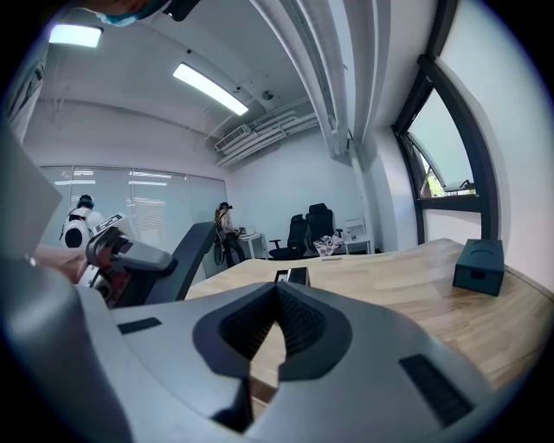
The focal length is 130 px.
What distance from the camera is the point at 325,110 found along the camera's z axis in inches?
42.19

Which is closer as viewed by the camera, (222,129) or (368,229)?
(368,229)

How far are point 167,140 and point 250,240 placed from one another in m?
2.856

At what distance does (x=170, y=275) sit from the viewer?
120 millimetres

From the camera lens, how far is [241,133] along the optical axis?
2.385 metres

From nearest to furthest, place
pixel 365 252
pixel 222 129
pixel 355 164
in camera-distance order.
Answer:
1. pixel 355 164
2. pixel 365 252
3. pixel 222 129

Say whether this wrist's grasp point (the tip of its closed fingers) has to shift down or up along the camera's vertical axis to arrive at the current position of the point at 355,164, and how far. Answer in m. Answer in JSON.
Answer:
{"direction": "up", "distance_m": 0.892}

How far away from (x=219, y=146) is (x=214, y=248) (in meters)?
2.321

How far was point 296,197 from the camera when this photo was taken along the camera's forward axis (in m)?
2.739

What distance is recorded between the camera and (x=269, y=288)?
9.6cm

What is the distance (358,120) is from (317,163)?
126.9 centimetres

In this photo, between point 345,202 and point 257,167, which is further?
point 257,167

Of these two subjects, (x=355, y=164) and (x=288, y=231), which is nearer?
(x=355, y=164)

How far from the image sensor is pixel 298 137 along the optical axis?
8.668ft

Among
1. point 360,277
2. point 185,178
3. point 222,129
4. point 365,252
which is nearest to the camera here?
point 360,277

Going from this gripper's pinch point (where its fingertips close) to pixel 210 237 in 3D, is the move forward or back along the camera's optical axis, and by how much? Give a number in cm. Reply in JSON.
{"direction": "forward", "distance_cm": 7.4}

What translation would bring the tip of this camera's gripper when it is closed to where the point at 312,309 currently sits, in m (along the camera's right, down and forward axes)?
(0.031, 0.006, -0.032)

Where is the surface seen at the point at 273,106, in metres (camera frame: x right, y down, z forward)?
(-0.041, -2.272, 2.183)

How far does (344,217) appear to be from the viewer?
7.626 ft

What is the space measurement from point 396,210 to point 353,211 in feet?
3.809

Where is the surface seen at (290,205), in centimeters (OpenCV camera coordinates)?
(31.1, -28.9, 280.6)

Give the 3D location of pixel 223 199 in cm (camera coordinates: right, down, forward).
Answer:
(-141.2, -52.6, 338.9)

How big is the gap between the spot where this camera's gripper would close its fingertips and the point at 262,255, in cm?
323.1

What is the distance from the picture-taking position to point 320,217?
2.432 meters

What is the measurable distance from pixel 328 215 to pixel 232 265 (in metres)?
2.272

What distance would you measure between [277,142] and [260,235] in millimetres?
2283

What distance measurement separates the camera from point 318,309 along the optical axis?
0.072 m
